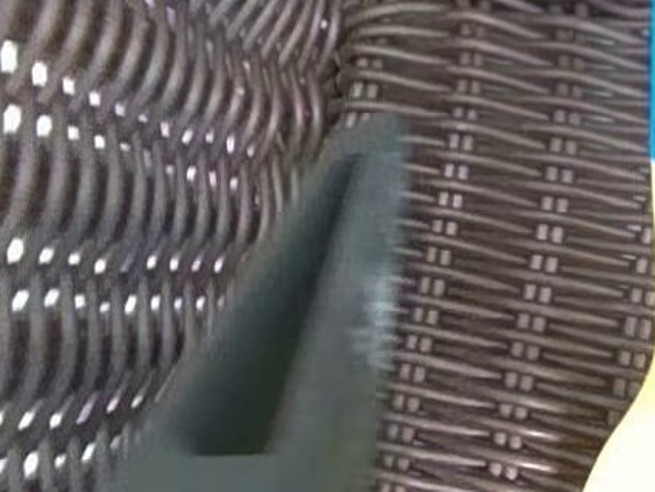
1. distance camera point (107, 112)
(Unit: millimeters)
157 millimeters
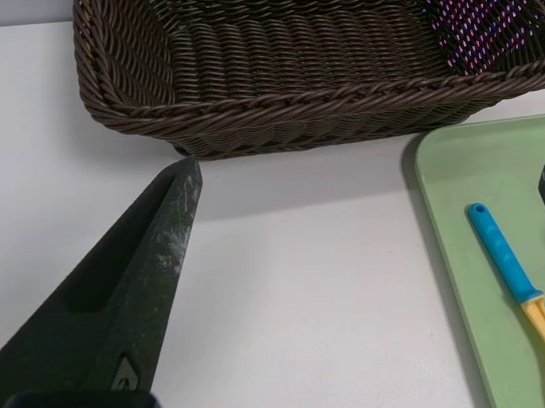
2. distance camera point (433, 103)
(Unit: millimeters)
257 millimeters
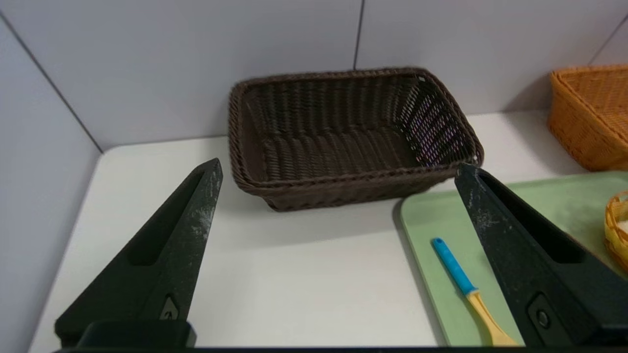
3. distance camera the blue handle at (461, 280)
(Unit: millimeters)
367 millimeters
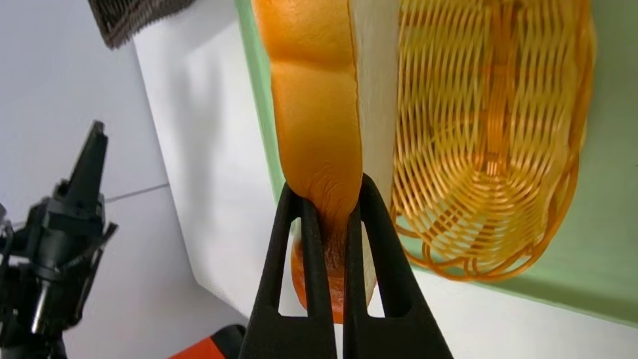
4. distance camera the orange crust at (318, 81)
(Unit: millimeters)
86 millimeters
